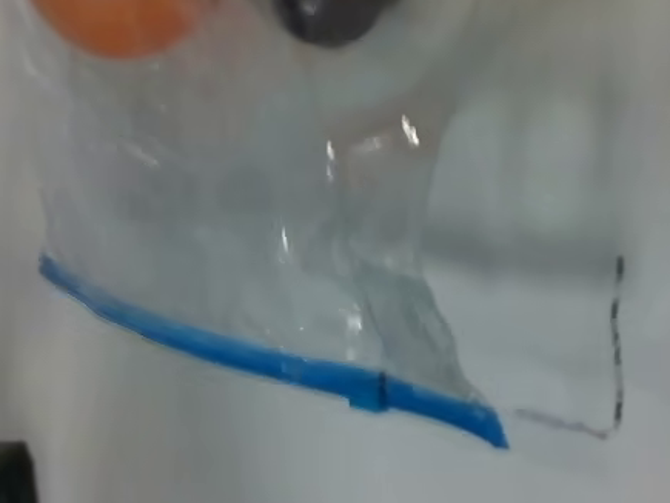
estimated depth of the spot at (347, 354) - 31.8 centimeters.
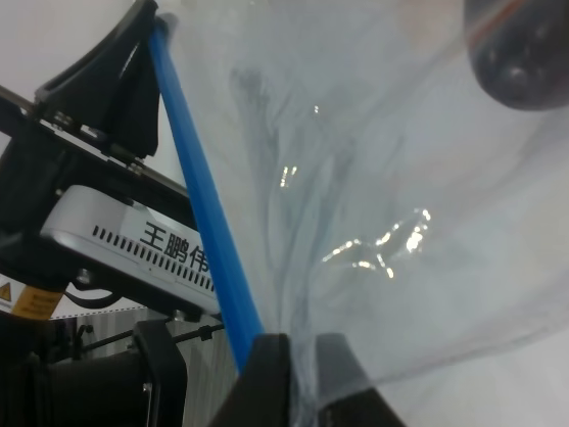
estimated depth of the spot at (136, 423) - 59.2 centimeters.
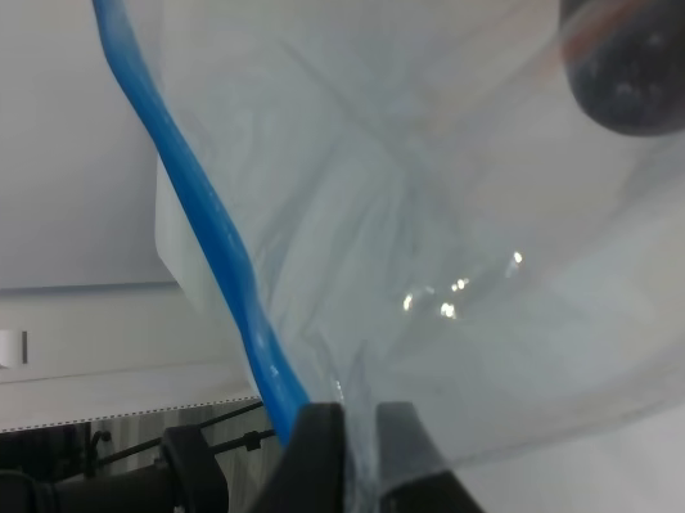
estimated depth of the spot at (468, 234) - 35.8 centimeters.
